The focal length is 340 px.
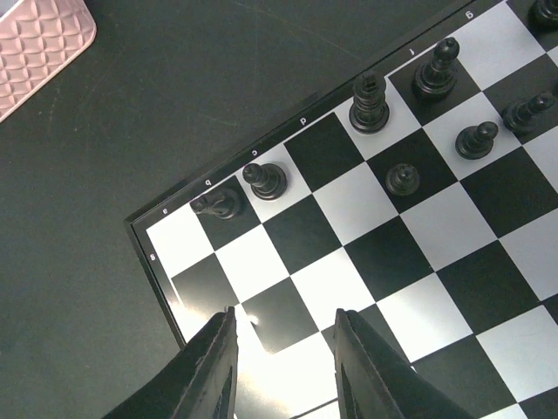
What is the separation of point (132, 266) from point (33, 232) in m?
0.09

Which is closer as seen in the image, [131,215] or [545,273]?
[545,273]

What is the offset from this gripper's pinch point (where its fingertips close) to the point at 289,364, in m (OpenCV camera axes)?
(0.005, 0.046, 0.079)

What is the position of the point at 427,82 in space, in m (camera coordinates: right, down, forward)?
(0.071, -0.060, 0.159)

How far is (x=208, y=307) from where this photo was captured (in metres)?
0.19

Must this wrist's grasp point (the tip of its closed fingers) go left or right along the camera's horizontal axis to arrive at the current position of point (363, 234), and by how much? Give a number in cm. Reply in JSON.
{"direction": "right", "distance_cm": 4.1}

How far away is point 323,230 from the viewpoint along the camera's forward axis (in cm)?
17.5

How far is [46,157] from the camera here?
0.808ft

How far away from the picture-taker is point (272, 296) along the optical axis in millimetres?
180

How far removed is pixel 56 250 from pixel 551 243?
0.29m

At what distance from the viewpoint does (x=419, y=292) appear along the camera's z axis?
0.16 meters

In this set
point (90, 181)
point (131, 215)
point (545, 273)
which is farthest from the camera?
point (90, 181)

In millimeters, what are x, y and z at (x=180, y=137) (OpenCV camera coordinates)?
(-61, -47, 219)

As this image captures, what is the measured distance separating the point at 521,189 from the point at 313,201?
96mm

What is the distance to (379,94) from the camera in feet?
0.45

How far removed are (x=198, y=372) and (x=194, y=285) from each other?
13.5 centimetres

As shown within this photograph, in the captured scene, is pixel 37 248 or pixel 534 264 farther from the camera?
pixel 37 248

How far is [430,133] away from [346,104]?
44mm

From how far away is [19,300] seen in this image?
24.2 centimetres

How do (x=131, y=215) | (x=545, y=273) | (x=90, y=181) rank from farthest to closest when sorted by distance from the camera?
(x=90, y=181) → (x=131, y=215) → (x=545, y=273)

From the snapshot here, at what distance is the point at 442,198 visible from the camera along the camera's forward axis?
0.531ft

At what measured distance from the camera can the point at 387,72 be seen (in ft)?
0.57

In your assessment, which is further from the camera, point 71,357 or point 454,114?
point 71,357

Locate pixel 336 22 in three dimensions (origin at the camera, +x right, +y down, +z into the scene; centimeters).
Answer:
(3.6, -11.0, 19.8)

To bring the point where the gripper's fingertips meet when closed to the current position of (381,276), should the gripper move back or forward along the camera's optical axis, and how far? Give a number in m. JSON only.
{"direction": "forward", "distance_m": 0.071}

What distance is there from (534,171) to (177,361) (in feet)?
0.55

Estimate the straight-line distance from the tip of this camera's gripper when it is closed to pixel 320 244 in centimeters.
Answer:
8.4
